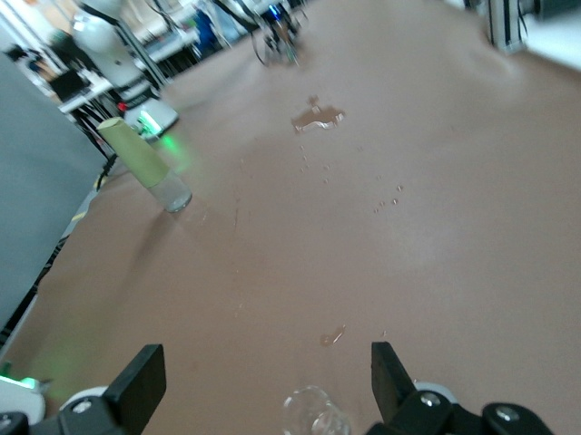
Operator: How far is it from the surface at (x=169, y=127) over to the tumbler near (x=313, y=418)?
(a) 9.9 inches (b) 46.5 inches (c) 16.5 inches (d) 27.7 inches
Robot: b
Operator: Give the depth of the tumbler near (x=313, y=418) relative to the camera.
(a) 14.8 inches (b) 7.4 inches
Robot: a
Operator: How do the surface at (x=296, y=62) and the surface at (x=435, y=195) compare, which is closer to the camera?
(a) the surface at (x=296, y=62) (b) the surface at (x=435, y=195)
Robot: b
Operator: How far from the camera would you say the surface at (x=366, y=83) is?
(a) 69.9 inches (b) 48.3 inches (c) 33.3 inches
Robot: c
Operator: Find the depth of the surface at (x=169, y=152).
(a) 22.0 inches (b) 44.2 inches (c) 88.8 inches (d) 178.4 inches
Robot: b
Operator: State how much farther from the camera the surface at (x=169, y=127) is than the surface at (x=192, y=170).
(a) 14.0 inches (b) 29.2 inches
Robot: a
